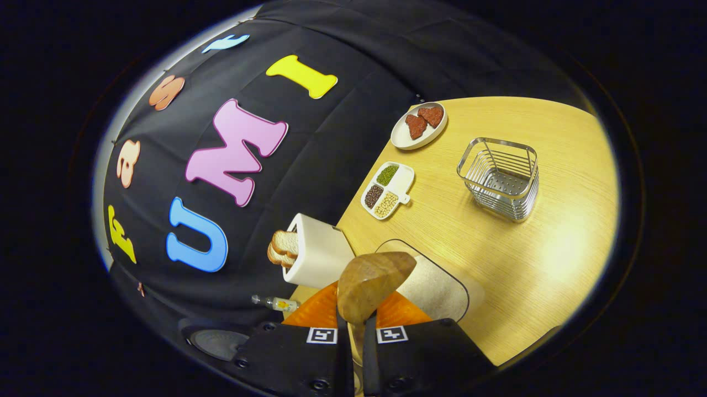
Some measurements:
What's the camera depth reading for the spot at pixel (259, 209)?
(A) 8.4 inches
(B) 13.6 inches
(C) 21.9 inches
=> C
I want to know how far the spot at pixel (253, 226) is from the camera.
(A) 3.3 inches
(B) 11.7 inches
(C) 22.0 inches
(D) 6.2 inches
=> C
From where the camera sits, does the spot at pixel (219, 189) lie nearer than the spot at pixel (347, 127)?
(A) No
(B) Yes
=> B
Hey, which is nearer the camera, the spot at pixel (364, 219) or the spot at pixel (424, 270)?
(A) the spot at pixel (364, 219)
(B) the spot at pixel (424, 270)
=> B
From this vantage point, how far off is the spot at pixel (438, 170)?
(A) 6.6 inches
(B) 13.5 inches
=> B
